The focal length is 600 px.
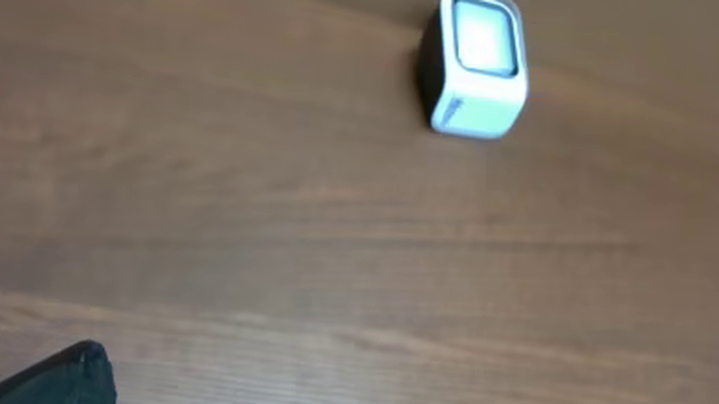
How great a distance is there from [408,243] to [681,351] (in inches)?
10.53

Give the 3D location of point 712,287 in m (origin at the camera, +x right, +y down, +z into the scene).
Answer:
(0.357, 0.087, 0.575)

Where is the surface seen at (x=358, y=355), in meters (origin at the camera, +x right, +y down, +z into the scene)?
(0.001, 0.103, 0.413)

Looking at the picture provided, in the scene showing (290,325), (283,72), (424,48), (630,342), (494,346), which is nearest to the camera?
(290,325)

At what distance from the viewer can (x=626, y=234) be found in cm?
57.7

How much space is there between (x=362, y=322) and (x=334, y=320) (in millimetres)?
20

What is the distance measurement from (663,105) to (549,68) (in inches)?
7.10

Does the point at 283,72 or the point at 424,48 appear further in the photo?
the point at 424,48

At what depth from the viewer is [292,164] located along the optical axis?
0.489 meters

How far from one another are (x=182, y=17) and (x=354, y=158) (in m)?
0.205

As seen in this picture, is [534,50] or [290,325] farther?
[534,50]

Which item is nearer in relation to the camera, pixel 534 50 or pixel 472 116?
pixel 472 116

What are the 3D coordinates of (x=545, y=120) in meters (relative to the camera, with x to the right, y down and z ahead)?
(0.208, -0.091, 0.643)

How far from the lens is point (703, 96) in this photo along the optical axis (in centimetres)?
76.6

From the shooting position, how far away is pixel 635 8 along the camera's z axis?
0.654m

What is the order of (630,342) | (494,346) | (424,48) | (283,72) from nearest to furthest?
1. (494,346)
2. (630,342)
3. (283,72)
4. (424,48)

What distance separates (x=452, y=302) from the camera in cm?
46.2

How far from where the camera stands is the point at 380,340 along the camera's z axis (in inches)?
16.68

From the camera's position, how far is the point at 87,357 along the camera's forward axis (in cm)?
9.5

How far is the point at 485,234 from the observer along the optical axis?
51.4cm

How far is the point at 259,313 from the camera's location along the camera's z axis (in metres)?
0.407

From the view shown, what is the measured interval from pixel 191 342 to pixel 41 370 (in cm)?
30.8

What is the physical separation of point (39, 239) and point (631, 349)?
0.454m
